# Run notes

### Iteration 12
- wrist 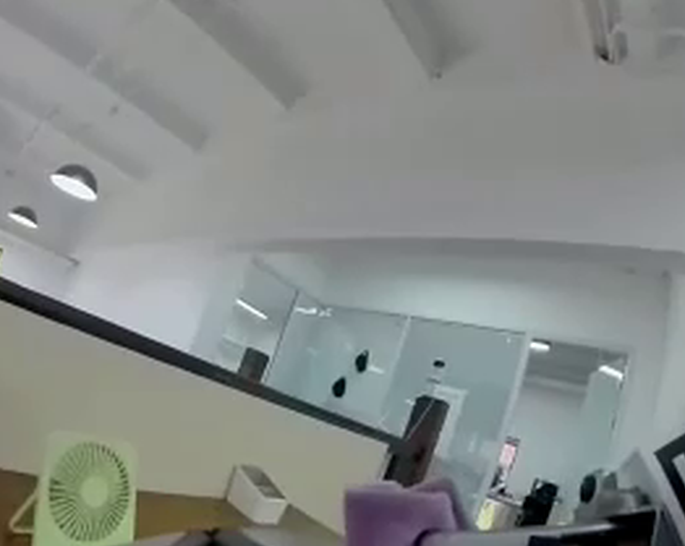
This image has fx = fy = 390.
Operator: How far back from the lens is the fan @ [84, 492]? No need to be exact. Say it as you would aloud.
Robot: thirty-two centimetres
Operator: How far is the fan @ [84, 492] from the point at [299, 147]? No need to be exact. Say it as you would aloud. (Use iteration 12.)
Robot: three hundred seventy-nine centimetres
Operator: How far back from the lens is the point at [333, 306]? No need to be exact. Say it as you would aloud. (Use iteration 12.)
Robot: five hundred twenty-eight centimetres

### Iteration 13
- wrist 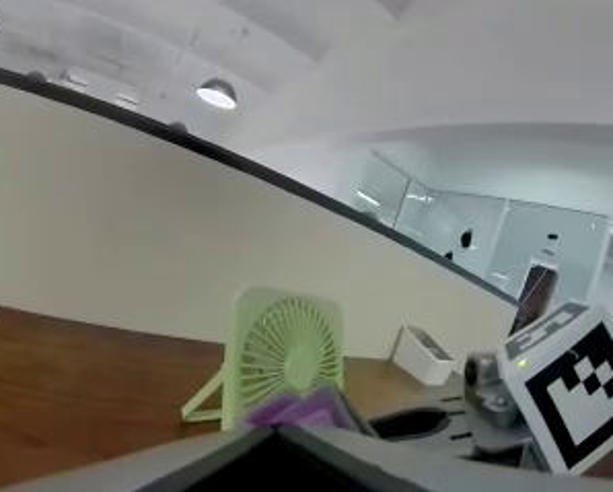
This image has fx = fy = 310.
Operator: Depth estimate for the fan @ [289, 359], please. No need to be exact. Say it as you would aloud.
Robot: twenty-four centimetres
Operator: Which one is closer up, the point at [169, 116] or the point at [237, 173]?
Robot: the point at [237, 173]
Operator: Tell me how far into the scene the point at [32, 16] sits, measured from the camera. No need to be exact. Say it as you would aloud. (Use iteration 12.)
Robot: three hundred four centimetres
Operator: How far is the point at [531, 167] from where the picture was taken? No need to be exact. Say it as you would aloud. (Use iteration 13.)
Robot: three hundred twenty-four centimetres
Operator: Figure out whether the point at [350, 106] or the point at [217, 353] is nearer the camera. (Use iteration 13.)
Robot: the point at [217, 353]
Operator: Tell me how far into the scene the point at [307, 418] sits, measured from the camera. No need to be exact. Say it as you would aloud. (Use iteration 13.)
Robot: eighteen centimetres
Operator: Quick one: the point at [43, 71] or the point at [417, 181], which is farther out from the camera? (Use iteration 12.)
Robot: the point at [43, 71]
